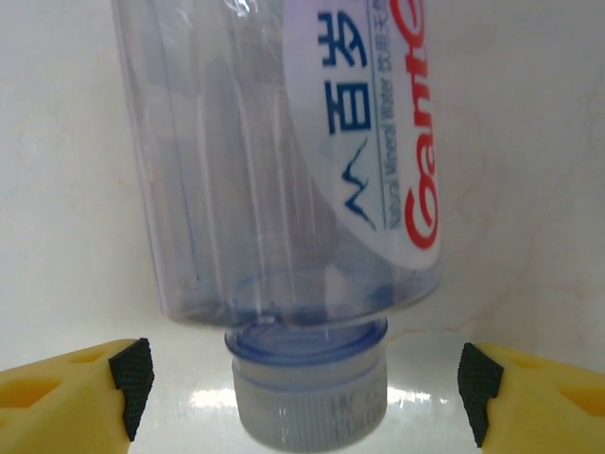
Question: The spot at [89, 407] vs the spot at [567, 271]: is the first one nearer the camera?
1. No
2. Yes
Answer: 2

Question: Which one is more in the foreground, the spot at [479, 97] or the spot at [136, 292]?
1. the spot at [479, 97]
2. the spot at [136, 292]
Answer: 1

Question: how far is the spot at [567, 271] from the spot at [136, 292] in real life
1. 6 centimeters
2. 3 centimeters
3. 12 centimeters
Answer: 3

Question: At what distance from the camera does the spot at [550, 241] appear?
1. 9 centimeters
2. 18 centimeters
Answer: 1

